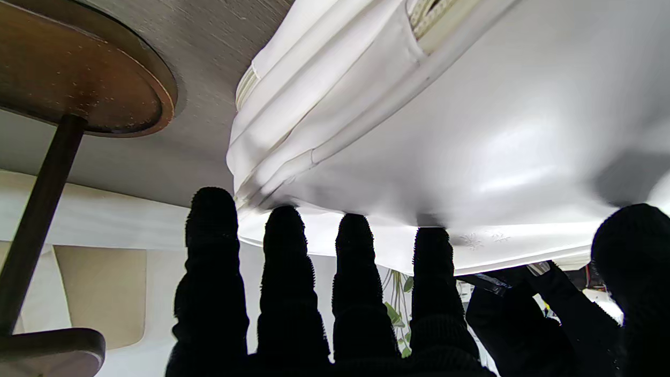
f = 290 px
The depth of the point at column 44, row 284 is 13 inches.
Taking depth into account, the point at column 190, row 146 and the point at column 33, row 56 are 5 inches apart.
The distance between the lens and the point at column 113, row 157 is 12 inches.
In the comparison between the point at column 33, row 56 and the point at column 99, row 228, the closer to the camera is the point at column 33, row 56.
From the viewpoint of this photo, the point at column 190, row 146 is 11 inches away.
